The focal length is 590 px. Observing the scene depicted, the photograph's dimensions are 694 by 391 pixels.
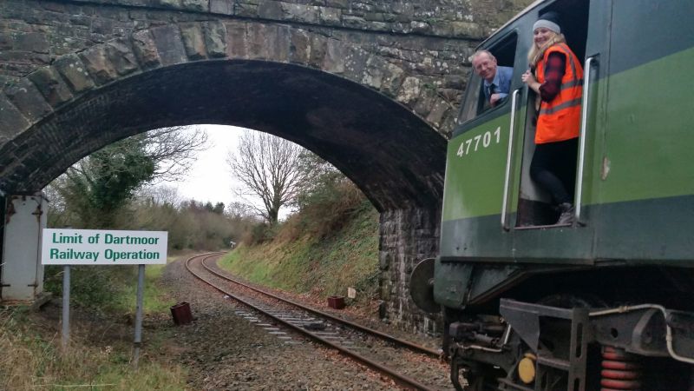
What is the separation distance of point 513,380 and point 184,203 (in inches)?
2637

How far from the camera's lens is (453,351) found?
484cm

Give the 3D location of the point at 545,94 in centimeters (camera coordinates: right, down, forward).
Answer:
(119, -61, 353)

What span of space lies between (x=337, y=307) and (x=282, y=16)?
9721mm

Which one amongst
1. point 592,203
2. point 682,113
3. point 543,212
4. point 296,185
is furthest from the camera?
point 296,185

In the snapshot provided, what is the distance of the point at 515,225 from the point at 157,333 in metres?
9.47

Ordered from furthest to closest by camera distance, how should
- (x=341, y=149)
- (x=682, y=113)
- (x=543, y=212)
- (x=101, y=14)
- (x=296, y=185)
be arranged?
(x=296, y=185) > (x=341, y=149) > (x=101, y=14) > (x=543, y=212) > (x=682, y=113)

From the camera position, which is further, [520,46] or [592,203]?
[520,46]

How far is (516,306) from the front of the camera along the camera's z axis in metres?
3.72

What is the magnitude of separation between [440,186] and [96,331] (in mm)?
6254

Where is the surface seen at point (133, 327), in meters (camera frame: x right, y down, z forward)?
(-4.30, 2.65, 11.79)

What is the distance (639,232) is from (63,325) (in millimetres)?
6424

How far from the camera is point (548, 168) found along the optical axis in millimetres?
3717

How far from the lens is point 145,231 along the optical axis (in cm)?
760

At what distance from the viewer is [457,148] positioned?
5.02 m

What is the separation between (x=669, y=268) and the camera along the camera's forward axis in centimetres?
264

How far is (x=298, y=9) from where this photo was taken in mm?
8234

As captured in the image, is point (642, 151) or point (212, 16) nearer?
point (642, 151)

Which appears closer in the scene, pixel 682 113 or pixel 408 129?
pixel 682 113

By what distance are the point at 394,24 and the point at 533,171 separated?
548cm

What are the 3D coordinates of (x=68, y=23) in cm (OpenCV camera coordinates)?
(-362, -223, 763)

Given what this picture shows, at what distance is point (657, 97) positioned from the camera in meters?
2.72

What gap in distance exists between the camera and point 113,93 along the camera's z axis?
814cm
